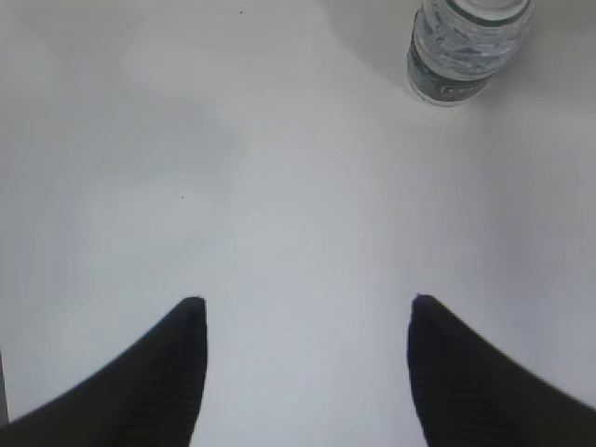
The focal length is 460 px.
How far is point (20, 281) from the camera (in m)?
0.422
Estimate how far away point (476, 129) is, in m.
0.349
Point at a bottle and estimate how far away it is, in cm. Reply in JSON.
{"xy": [464, 39], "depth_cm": 23.1}
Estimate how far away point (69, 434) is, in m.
0.063
